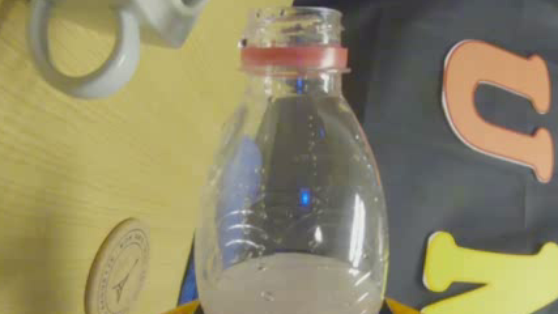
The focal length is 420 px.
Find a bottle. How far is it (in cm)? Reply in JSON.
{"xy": [288, 247], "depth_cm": 11.2}
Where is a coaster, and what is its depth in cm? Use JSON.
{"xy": [124, 251], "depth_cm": 40.5}
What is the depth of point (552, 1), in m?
1.079
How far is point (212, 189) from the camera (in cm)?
11.9
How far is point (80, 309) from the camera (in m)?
0.330
